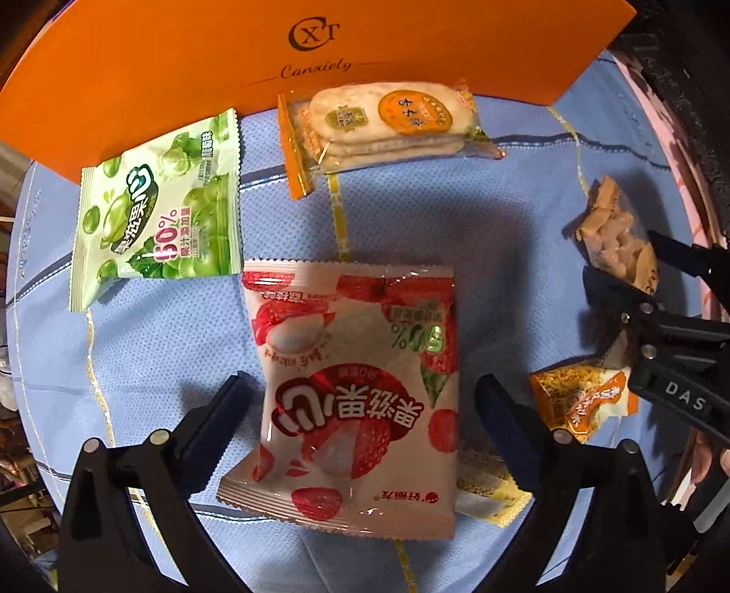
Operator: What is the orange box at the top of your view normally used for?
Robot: Holding or packaging items
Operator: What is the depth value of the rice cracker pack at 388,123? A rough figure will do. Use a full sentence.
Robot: From the look of it, the rice cracker pack at 388,123 is 10 cm from the camera.
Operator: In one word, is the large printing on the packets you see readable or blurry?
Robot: Readable
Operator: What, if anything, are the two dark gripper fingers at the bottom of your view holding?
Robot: They don't appear to be gripping anything, but they are open on either side of a pink packet.
